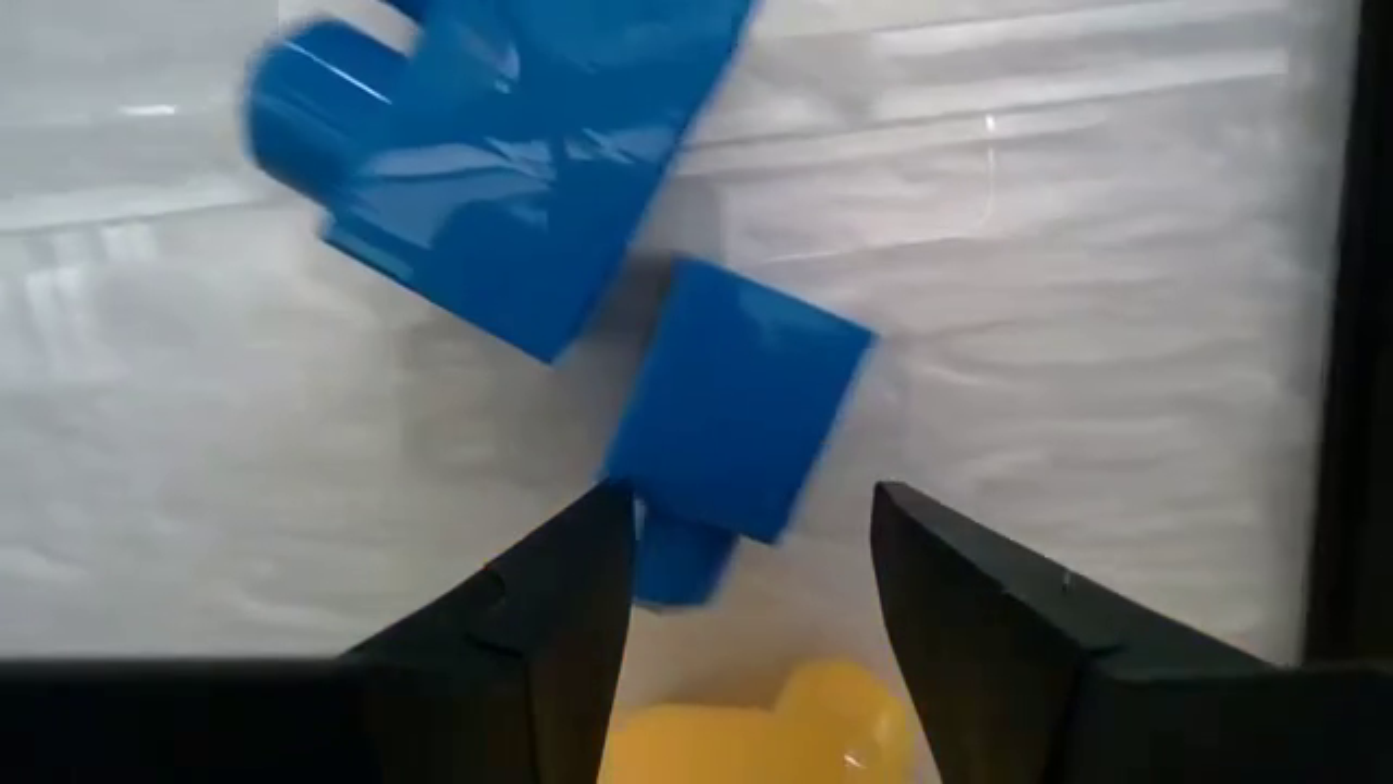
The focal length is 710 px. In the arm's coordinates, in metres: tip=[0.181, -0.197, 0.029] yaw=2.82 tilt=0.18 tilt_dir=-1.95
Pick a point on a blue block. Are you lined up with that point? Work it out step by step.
Blue block: pixel (752, 360)
Where the gripper would land: (762, 504)
Gap right in the picture ~ -0.001 m
Gap up in the picture ~ 0.023 m
Picture right, in the arm's axes = (cos(yaw), sin(yaw)) = (cos(2.82), sin(2.82)) = (-0.949, 0.316)
Picture up, in the arm's axes = (-sin(yaw), cos(yaw)) = (-0.316, -0.949)
Move = gap right * picture right + gap up * picture up = -0.001 * (-0.949, 0.316) + 0.023 * (-0.316, -0.949) = (-0.006, -0.022) m
Target = tip + move = (0.181, -0.197) + (-0.006, -0.022) = (0.175, -0.219) m
Length of the move = sqrt((-0.006)**2 + (-0.022)**2) = 0.023 m
Lined up (within 0.02 m)? 0.023 >= 0.02, so no
